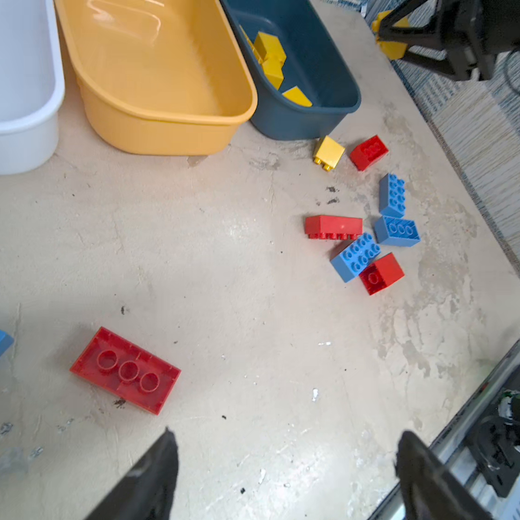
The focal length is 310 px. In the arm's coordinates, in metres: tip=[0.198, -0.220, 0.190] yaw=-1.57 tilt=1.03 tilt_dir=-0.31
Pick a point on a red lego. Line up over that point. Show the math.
Red lego: pixel (115, 364)
Spot straight below the gripper: (176, 446)
Gap right in the picture ≈ -0.052 m
Gap up in the picture ≈ 0.048 m
Picture right, in the arm's axes = (cos(yaw), sin(yaw)) = (cos(-1.57), sin(-1.57)) = (0.001, -1.000)
Picture up, in the arm's axes = (-sin(yaw), cos(yaw)) = (1.000, 0.001)
Move = gap right * picture right + gap up * picture up = -0.052 * (0.001, -1.000) + 0.048 * (1.000, 0.001) = (0.048, 0.052) m
Target = tip + move = (0.198, -0.220) + (0.048, 0.052) = (0.246, -0.168) m
Distance to move = sqrt(0.048^2 + 0.052^2) = 0.071 m
Lined up before the move (within 0.02 m)? 0.071 >= 0.02, so no
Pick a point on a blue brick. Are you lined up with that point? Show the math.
Blue brick: pixel (361, 250)
Spot straight below the gripper: (176, 446)
Gap right in the picture ≈ 0.184 m
Gap up in the picture ≈ 0.194 m
Picture right, in the arm's axes = (cos(yaw), sin(yaw)) = (cos(-1.57), sin(-1.57)) = (0.001, -1.000)
Picture up, in the arm's axes = (-sin(yaw), cos(yaw)) = (1.000, 0.001)
Move = gap right * picture right + gap up * picture up = 0.184 * (0.001, -1.000) + 0.194 * (1.000, 0.001) = (0.194, -0.184) m
Target = tip + move = (0.198, -0.220) + (0.194, -0.184) = (0.392, -0.404) m
Distance to move = sqrt(0.194^2 + (-0.184)^2) = 0.267 m
Lined up (within 0.02 m)? 0.267 >= 0.02, so no
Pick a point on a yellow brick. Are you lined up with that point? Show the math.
Yellow brick: pixel (330, 151)
Spot straight below the gripper: (176, 446)
Gap right in the picture ≈ 0.146 m
Gap up in the picture ≈ 0.326 m
Picture right, in the arm's axes = (cos(yaw), sin(yaw)) = (cos(-1.57), sin(-1.57)) = (0.001, -1.000)
Picture up, in the arm's axes = (-sin(yaw), cos(yaw)) = (1.000, 0.001)
Move = gap right * picture right + gap up * picture up = 0.146 * (0.001, -1.000) + 0.326 * (1.000, 0.001) = (0.326, -0.146) m
Target = tip + move = (0.198, -0.220) + (0.326, -0.146) = (0.524, -0.366) m
Distance to move = sqrt(0.326^2 + (-0.146)^2) = 0.357 m
Lined up (within 0.02 m)? 0.357 >= 0.02, so no
